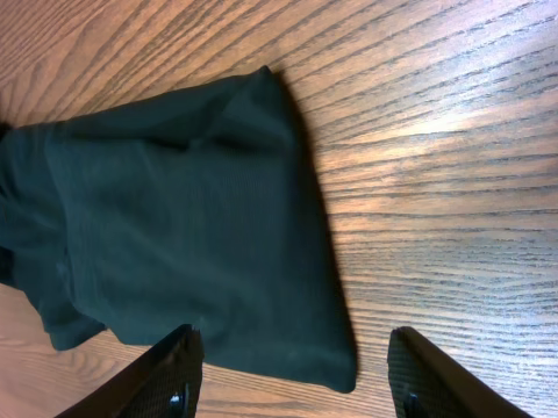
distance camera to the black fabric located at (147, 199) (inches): 9
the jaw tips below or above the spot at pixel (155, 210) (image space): below
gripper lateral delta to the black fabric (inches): left 4
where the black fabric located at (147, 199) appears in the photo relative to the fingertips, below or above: above
